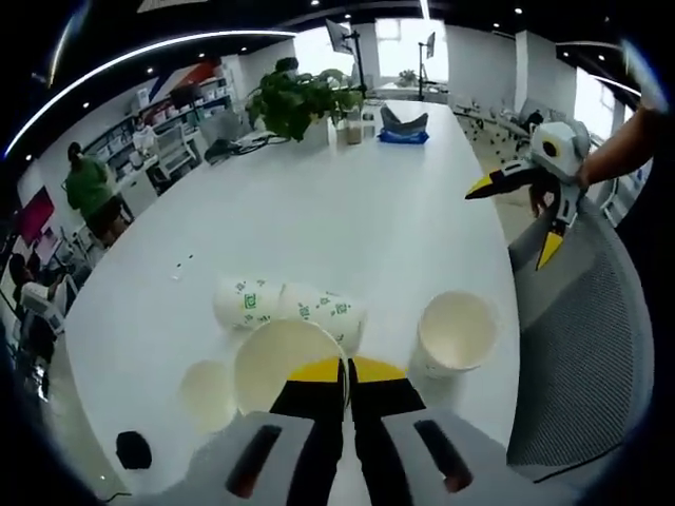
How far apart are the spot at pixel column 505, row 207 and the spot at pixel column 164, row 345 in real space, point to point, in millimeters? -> 2381
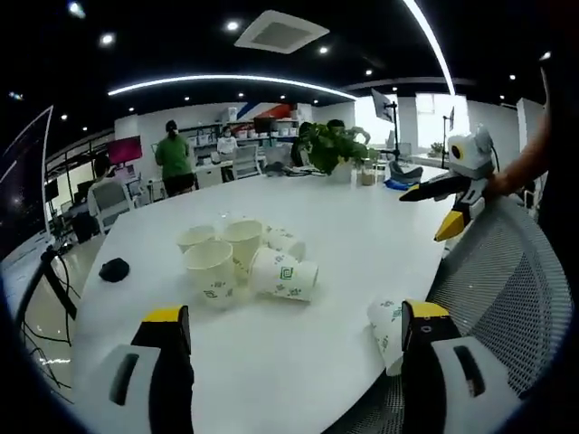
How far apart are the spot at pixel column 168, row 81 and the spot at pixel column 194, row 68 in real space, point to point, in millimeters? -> 618
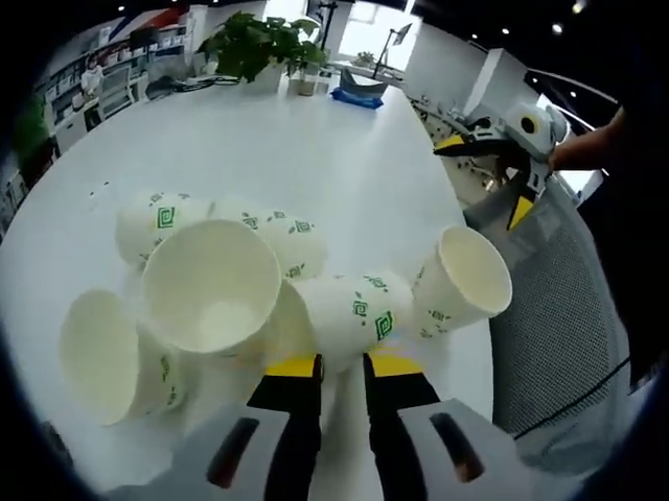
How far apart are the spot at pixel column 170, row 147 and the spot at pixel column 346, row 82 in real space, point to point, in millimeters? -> 577
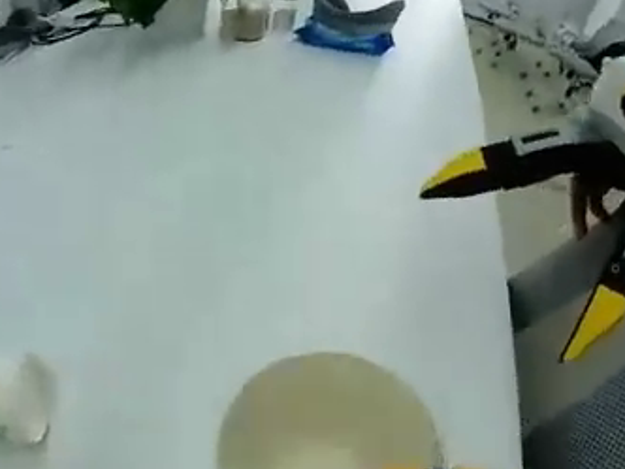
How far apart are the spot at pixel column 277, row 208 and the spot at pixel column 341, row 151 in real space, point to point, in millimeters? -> 115
